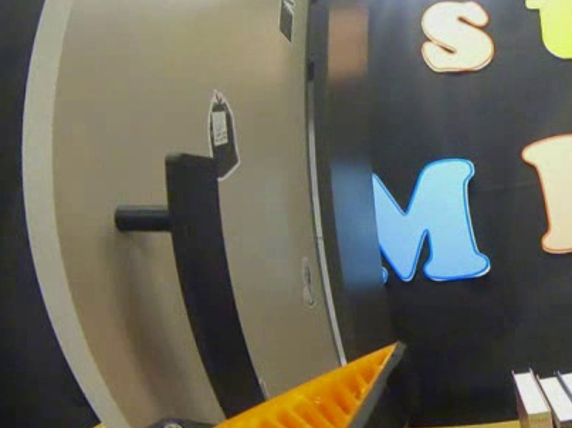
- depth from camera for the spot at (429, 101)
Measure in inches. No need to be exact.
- Estimated at 39in.
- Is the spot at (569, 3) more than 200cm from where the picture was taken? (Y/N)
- N.
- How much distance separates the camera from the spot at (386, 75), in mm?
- 1039mm or so.
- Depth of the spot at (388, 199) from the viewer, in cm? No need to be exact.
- Roughly 100cm from the viewpoint.
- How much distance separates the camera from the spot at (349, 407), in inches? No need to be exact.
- It's roughly 5in from the lens.
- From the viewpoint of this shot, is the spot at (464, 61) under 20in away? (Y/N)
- N.
